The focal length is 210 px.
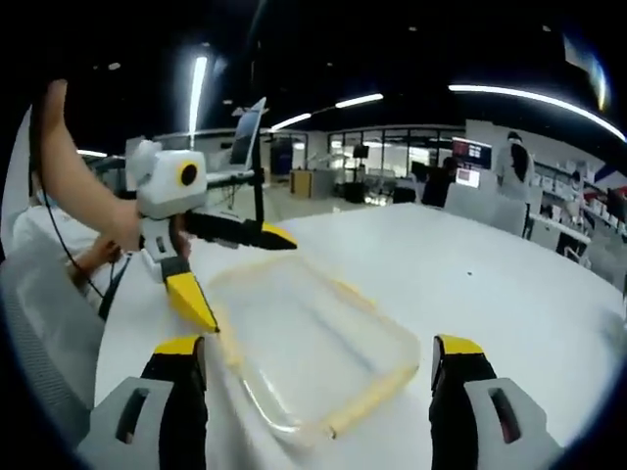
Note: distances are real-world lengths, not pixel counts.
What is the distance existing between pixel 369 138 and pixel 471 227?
16.848 ft

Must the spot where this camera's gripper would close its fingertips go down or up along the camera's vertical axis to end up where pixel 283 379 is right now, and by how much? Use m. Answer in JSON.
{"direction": "down", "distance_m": 0.071}

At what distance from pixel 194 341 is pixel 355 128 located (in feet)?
19.36

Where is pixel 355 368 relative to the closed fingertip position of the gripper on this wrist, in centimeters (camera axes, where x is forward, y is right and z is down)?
(4.2, 2.6, 6.7)

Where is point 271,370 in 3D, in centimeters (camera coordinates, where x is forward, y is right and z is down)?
(16.6, -4.2, 12.3)

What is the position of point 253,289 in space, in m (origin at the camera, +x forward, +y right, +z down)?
(0.293, -0.094, 0.072)

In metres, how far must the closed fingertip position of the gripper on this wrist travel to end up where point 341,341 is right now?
0.10

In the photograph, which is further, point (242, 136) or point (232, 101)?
point (232, 101)

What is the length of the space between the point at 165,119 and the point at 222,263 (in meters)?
5.37

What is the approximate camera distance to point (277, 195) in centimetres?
499.4

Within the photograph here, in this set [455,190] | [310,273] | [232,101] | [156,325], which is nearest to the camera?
[156,325]

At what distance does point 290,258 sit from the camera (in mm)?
393

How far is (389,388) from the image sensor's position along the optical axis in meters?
0.14

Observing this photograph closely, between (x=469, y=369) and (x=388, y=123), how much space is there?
220.69 inches

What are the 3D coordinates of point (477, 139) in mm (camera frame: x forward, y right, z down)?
(2863, 3257, -2061)

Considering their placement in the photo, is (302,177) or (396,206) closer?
(396,206)

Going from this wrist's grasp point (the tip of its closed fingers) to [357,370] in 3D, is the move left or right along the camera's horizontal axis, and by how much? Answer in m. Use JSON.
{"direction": "right", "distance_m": 0.027}

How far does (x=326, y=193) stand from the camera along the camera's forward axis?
4.84 metres

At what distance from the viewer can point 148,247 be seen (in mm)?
134

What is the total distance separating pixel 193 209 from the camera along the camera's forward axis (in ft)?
0.68

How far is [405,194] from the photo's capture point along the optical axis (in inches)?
134.70

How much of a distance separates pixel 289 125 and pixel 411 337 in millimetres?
5908

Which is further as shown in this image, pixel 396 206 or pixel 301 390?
pixel 396 206

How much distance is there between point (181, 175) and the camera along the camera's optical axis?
16.3 centimetres

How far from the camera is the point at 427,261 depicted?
385 millimetres

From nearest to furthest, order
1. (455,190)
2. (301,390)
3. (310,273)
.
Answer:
(301,390) < (310,273) < (455,190)

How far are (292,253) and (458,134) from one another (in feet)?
16.86
